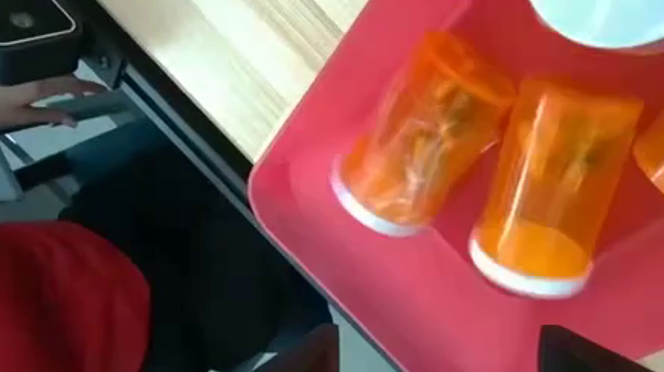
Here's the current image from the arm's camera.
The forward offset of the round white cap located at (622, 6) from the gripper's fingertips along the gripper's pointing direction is 16 mm.
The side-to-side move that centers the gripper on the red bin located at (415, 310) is 4 mm left.
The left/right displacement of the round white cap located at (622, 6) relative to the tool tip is 35 mm right.
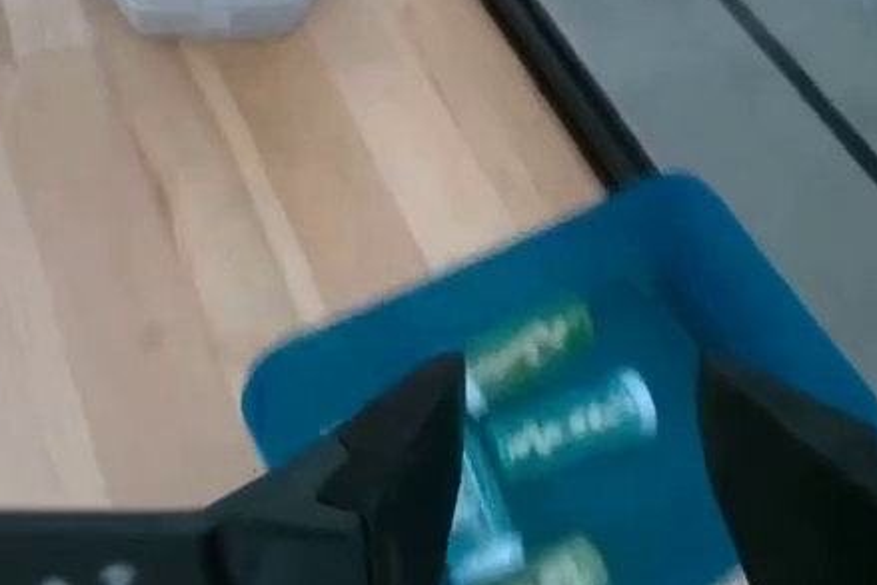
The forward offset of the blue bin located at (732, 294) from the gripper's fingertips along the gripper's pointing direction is 148 mm.
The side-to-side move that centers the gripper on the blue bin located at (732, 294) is 79 mm right.
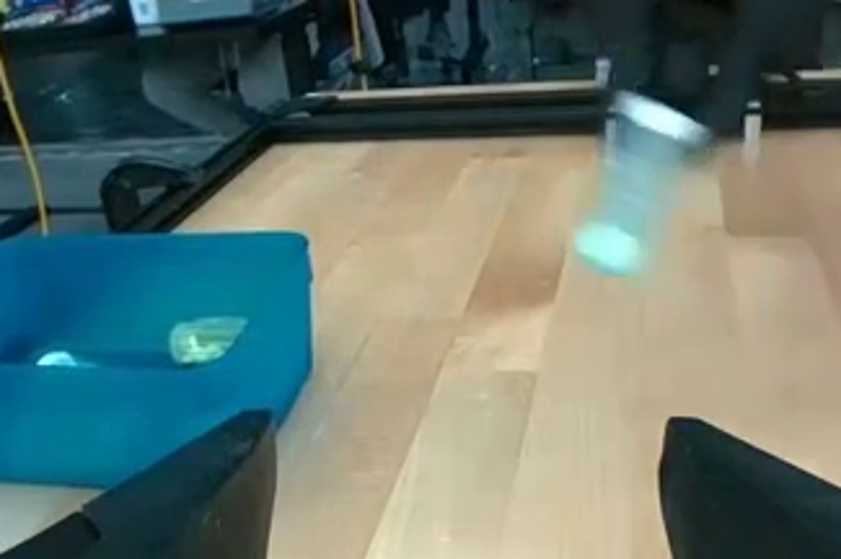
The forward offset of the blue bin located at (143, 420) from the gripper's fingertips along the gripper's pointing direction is 198 mm.
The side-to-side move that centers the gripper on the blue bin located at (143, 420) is 110 mm left.
